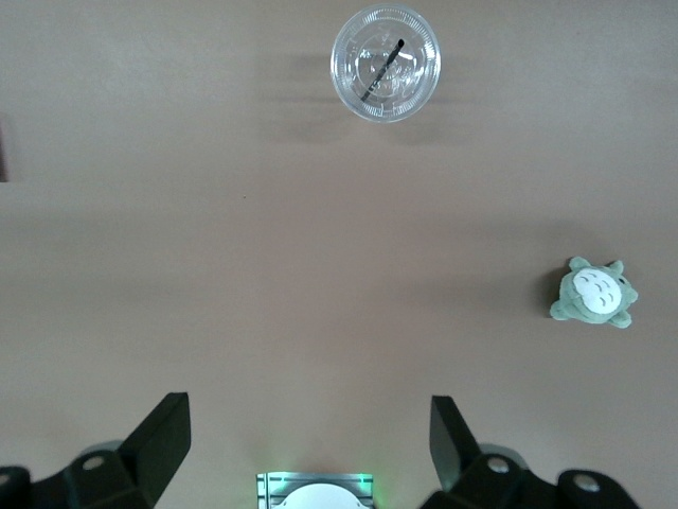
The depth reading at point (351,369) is 61.7 cm.
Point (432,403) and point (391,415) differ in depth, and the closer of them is point (432,403).
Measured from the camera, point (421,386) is 62.7 cm away.
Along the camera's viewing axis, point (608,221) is 55.2 cm out.
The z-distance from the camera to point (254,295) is 57.9 cm.
